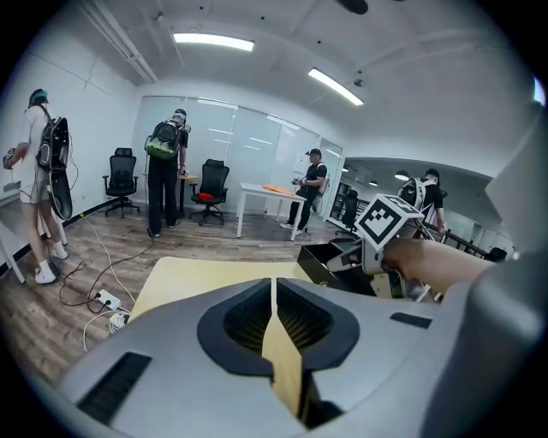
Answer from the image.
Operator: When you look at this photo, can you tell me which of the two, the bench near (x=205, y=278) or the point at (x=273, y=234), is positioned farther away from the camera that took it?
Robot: The point at (x=273, y=234)
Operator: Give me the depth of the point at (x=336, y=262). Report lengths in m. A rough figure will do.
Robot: 0.24 metres
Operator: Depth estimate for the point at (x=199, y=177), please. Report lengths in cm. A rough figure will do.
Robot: 240 centimetres
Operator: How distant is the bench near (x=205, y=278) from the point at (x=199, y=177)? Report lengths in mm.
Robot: 2753 millimetres
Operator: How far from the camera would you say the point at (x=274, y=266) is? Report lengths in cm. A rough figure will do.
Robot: 33 centimetres
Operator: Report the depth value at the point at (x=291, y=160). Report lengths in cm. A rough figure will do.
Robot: 296 centimetres
